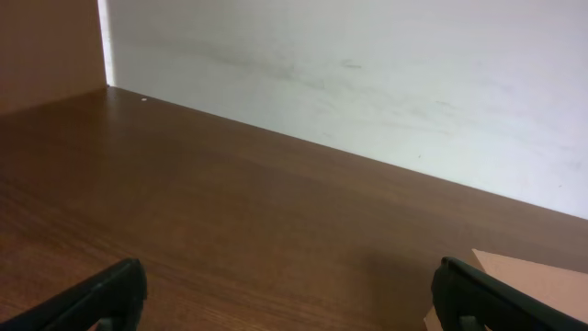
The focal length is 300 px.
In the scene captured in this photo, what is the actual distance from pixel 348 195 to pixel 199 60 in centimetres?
40.5

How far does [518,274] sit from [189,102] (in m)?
0.631

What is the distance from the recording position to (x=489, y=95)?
1.718 ft

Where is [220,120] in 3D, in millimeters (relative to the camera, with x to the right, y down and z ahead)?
(-160, -97, 634)

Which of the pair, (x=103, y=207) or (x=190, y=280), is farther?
(x=103, y=207)

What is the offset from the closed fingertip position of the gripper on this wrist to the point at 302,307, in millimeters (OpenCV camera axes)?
(7, 102, 191)

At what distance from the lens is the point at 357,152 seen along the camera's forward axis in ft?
2.059

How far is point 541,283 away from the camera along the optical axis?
9.44 inches

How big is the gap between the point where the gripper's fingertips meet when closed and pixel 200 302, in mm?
213

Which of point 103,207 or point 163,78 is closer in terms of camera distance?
point 103,207

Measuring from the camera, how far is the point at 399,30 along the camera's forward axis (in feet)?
1.669

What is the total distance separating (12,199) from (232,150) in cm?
29.6

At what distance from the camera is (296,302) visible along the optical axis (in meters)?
0.289

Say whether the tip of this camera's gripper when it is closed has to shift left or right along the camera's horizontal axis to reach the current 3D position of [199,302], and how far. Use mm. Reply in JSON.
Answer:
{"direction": "left", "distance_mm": 87}

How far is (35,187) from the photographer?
351 mm

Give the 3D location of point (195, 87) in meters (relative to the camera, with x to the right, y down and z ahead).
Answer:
(-0.216, -0.169, 0.636)

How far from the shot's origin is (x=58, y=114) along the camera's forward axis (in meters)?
0.516

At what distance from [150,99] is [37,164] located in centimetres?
30.8

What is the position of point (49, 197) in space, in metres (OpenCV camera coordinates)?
(-0.288, 0.035, 0.343)

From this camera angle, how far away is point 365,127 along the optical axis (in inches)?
23.61

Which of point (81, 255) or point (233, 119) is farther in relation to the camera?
point (233, 119)

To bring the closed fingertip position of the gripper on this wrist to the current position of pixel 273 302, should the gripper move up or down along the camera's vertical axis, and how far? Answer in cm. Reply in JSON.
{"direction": "down", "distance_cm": 9.6}

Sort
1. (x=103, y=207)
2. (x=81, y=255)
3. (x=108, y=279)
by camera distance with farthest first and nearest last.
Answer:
(x=103, y=207) > (x=81, y=255) > (x=108, y=279)

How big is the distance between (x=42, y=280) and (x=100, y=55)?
0.539 metres

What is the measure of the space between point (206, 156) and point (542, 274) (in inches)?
17.59

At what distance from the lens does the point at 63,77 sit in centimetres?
56.4

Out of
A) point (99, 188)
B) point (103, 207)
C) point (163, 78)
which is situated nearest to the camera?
point (103, 207)
